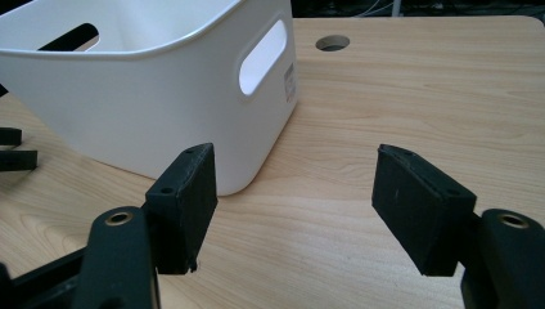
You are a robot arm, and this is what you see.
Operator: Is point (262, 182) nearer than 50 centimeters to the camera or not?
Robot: yep
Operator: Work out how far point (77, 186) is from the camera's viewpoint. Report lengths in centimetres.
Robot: About 30.4 centimeters from the camera.
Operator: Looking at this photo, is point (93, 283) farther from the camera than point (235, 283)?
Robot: nope
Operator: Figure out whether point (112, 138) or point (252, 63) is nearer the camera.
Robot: Point (112, 138) sits closer.
